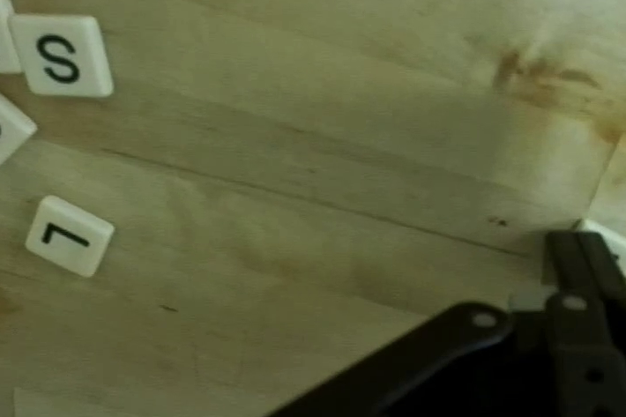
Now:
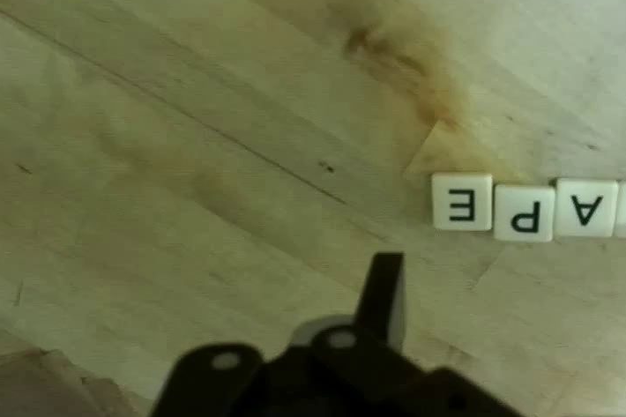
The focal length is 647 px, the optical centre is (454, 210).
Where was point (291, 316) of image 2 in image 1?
hidden
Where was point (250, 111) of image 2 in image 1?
[399, 183]
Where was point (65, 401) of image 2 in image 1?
out of view
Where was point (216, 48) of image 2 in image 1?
[346, 123]
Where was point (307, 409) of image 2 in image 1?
on the gripper
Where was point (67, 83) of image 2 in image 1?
[193, 207]
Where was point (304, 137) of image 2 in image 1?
[466, 196]
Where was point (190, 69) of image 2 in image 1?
[322, 155]
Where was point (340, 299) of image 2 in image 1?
hidden
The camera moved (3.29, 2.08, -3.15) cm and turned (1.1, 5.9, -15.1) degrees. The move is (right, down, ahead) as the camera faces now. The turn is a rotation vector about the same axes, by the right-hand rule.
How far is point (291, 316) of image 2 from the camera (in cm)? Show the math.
In image 1: hidden, so can't triangulate
Depth ≈ 23.3 cm
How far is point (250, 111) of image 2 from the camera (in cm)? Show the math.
In image 1: (399, 183)
Lens distortion: small
Corrected for the turn = (399, 183) rotated by (-1.1, -5.9, 15.1) degrees = (339, 173)
Parallax in x = 339 - 250 = 89 px
Pixels from centre = 339 - 454 = -115 px
Depth = (focal length * move right - pixels from centre * move ahead) / parallax = (647 * 3.29 - (-115) * (-3.15)) / 89 = (2128.63 - 362.25) / 89 = 1766.38 / 89 = 19.8 cm
